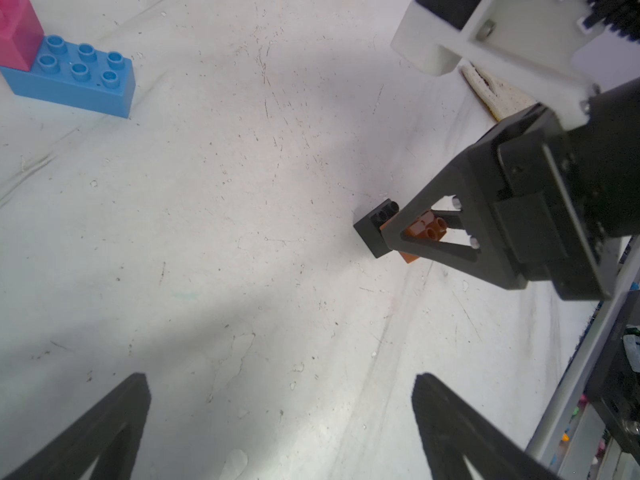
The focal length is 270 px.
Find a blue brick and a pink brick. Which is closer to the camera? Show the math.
Blue brick: pixel (81, 77), depth ≈ 16.2 cm
Pink brick: pixel (1, 41), depth ≈ 13.9 cm
Comparison: 13.9 < 16.2
Closer: pink brick
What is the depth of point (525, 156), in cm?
10.0
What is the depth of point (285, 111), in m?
0.24
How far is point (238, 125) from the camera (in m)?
0.22
